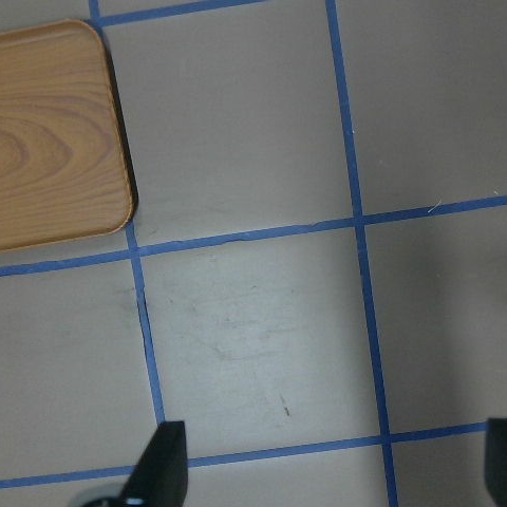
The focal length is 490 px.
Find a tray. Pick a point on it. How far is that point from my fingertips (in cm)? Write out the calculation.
Where the fingertips would meet: at (332, 430), depth ≈ 16.0 cm
Tray: at (41, 176), depth ≈ 51.4 cm
Ahead = object depth - fingertip depth = 51.4 - 16.0 = 35.4 cm
Right of the fingertips ≈ -28.0 cm
Down from the fingertips ≈ -13.8 cm
Distance = √(ahead² + right² + down²) = √(35.4² + (-28.0)² + (-13.8)²) = 47.2 cm
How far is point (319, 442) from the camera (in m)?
0.53
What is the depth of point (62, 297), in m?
0.53
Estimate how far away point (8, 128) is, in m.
0.51
